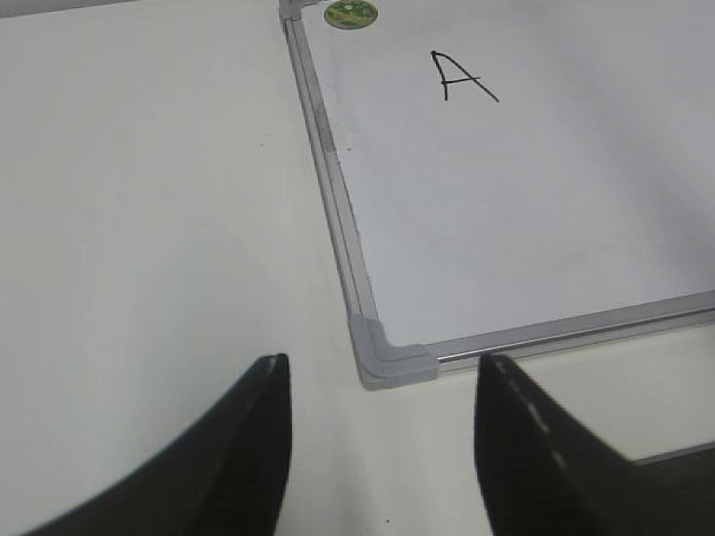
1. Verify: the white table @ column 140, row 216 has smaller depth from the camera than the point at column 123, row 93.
Yep
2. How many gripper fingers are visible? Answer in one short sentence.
There are two gripper fingers visible.
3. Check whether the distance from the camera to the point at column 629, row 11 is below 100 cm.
Yep
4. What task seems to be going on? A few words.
Writing on or wiping a whiteboard
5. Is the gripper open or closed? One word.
Open
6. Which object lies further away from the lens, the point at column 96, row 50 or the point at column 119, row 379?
The point at column 96, row 50
